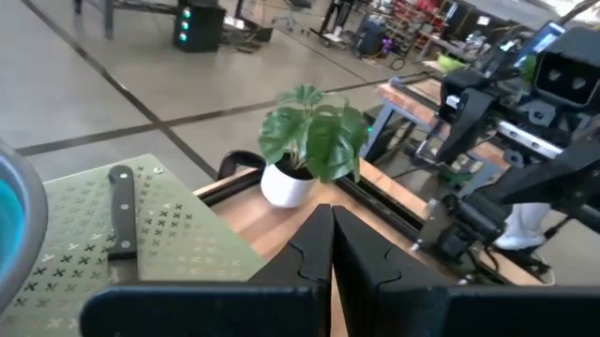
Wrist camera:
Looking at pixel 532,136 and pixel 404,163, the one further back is pixel 404,163.
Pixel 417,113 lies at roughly 151.9 cm from the camera.
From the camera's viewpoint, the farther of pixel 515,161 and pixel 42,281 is pixel 515,161.
